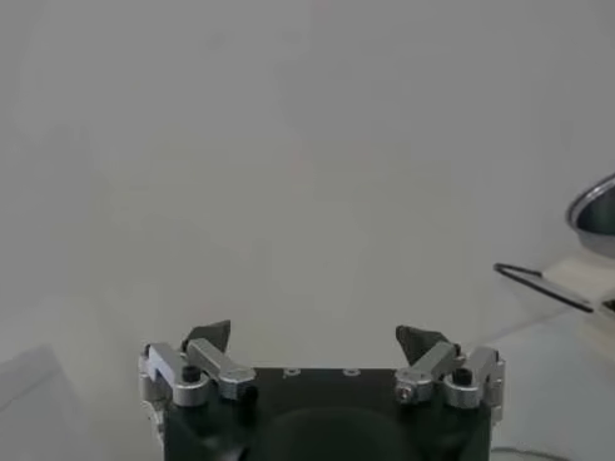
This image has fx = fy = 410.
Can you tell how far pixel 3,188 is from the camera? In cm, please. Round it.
That's 66 centimeters.
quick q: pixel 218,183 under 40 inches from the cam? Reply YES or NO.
YES.
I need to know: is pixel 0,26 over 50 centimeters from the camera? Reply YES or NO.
YES.
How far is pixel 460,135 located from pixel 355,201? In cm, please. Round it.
Just about 18 centimeters.
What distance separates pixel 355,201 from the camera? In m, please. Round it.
Around 0.64 meters.
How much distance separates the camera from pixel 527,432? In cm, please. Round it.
Roughly 48 centimeters from the viewpoint.
